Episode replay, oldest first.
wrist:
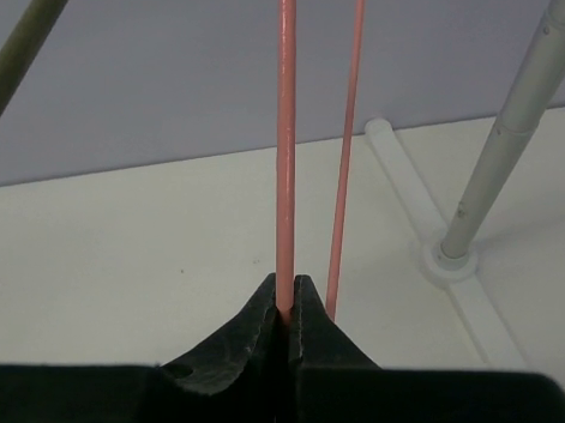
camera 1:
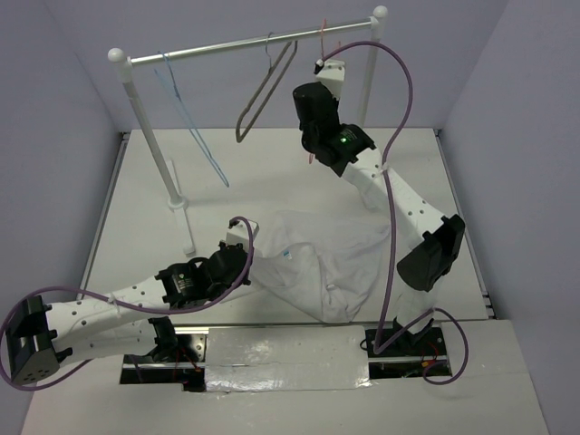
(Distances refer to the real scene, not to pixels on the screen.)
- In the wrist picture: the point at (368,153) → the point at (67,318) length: 15 inches
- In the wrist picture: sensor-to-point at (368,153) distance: 22 inches
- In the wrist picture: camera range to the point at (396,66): 19 inches
